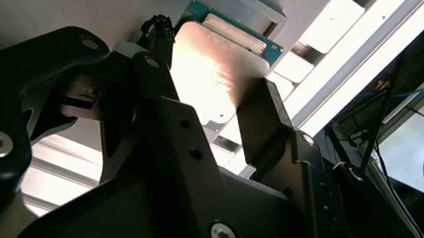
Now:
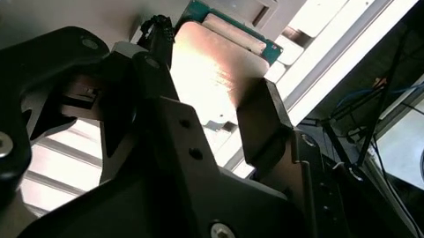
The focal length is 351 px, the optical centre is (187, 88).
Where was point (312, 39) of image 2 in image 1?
[323, 55]
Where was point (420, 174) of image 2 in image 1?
[422, 178]
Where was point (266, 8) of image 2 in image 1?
[274, 24]
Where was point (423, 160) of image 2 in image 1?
out of view
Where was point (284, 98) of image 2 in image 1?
[291, 117]
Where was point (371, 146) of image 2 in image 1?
[374, 150]
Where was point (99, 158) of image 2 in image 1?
[93, 178]
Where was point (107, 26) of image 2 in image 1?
hidden
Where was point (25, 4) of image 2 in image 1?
[10, 19]
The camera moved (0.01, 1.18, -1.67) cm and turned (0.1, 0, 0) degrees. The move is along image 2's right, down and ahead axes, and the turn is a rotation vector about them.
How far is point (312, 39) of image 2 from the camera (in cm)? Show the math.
In image 1: (323, 55)
Lens distortion: small
Corrected for the turn = (323, 55) rotated by (-0.1, 0, 0) degrees = (323, 56)
Parallax in y = 56 - 39 = 17 px
Pixels from centre = 56 - 88 = -32 px
Depth = (focal length * move down - pixels from centre * move ahead) / parallax = (351 * 1.18 - (-32) * (-1.67)) / 17 = (414.18 - 53.44) / 17 = 360.74 / 17 = 21.2 cm
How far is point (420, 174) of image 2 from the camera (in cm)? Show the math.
In image 1: (422, 178)
Lens distortion: small
Corrected for the turn = (422, 178) rotated by (-0.1, 0, 0) degrees = (422, 179)
Parallax in y = 179 - 174 = 5 px, too small to triangulate
Depth by eye: about 131.3 cm
